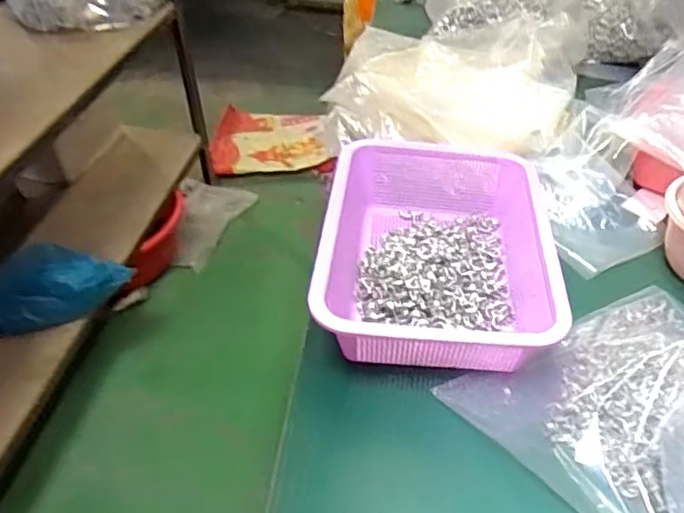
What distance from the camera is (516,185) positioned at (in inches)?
27.54

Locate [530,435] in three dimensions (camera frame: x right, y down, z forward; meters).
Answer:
(0.160, 0.152, 0.498)

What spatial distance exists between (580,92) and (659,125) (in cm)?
32.5

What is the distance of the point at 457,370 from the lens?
1.824ft

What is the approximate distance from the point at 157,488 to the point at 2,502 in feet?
0.886

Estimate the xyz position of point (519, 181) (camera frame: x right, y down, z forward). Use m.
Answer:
(0.211, -0.089, 0.697)

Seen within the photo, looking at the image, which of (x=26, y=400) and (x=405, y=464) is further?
(x=26, y=400)

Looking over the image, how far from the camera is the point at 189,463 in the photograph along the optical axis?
4.502ft

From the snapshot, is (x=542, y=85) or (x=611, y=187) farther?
(x=542, y=85)

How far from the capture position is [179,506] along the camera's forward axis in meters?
1.296

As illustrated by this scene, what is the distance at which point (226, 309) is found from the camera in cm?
163.6

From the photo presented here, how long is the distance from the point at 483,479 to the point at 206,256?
132.0 centimetres

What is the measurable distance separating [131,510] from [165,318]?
1.578ft

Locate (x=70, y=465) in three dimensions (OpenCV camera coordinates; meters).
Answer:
(-0.507, 0.400, 1.264)

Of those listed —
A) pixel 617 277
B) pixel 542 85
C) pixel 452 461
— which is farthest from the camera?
pixel 542 85

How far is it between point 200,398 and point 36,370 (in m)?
0.354

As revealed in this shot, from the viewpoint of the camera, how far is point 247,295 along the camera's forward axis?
1657 mm

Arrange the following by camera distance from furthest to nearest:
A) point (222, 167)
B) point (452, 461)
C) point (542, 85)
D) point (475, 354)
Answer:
point (222, 167) > point (542, 85) > point (475, 354) > point (452, 461)

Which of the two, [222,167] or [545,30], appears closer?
[545,30]

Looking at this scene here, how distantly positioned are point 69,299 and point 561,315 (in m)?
1.039

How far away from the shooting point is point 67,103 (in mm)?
1128

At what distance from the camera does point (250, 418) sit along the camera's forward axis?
1453mm

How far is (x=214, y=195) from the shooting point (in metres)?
1.929
